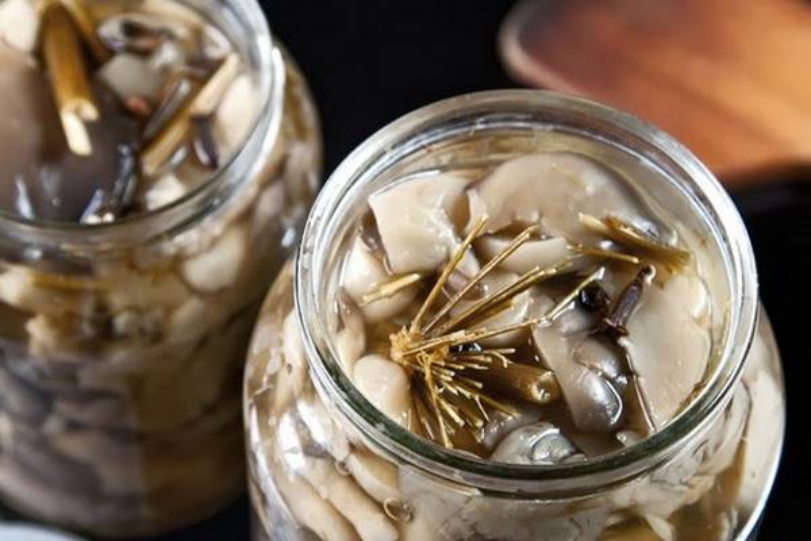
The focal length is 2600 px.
The jar mouth seen at <534, 119> sits 47.3 centimetres from the camera.
From the viewpoint of this photo, the dark spice seen at <118, 194> is 49.9 centimetres away.
The nearer to the camera, of the surface at <243, 49> and the dried herb stalk seen at <462, 356>, is the dried herb stalk seen at <462, 356>.
The z-distance from the camera to the white mushroom seen at <549, 194> is 46.3 centimetres.
The segment joining the white mushroom seen at <549, 194> and the jar mouth seen at <534, 119> has a length of 1.8 centimetres.
As far as I can tell, the surface at <239, 176> is 49.7 centimetres from the camera.
